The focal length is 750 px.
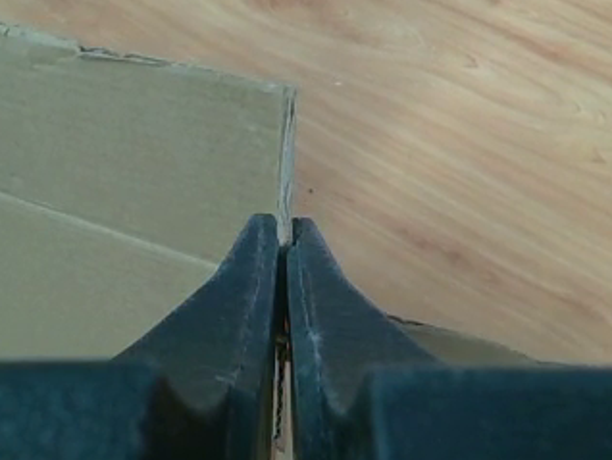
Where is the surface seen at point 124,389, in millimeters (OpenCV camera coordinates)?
(-8, 7, 35)

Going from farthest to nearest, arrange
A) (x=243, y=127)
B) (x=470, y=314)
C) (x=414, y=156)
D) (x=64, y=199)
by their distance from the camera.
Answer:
(x=414, y=156), (x=470, y=314), (x=64, y=199), (x=243, y=127)

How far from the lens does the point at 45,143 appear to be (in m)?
0.200

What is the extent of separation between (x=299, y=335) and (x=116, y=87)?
0.380 feet

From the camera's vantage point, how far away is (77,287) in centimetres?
22.5

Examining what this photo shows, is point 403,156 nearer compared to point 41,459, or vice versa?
point 41,459

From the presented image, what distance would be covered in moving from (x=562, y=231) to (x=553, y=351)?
0.062 meters

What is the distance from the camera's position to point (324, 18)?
0.461 meters

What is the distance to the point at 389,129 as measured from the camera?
418mm

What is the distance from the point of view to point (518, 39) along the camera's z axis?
17.29 inches

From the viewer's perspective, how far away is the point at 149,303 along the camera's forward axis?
0.727ft

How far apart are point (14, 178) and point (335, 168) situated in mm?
225

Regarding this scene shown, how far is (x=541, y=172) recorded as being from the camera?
0.397 meters

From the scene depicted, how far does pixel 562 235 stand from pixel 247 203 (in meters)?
0.236

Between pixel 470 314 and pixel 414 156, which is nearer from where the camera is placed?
pixel 470 314

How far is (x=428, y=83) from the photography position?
43.0 cm

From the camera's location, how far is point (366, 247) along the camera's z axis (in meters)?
0.387

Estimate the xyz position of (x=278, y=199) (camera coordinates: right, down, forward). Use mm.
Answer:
(-7, -8, 183)

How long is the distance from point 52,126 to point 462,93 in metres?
0.282

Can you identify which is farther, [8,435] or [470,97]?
[470,97]

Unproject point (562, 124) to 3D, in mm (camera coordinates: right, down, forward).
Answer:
(141, -59, 410)

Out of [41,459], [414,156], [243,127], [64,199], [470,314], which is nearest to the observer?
[41,459]

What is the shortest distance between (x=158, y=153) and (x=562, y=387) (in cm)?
16.7
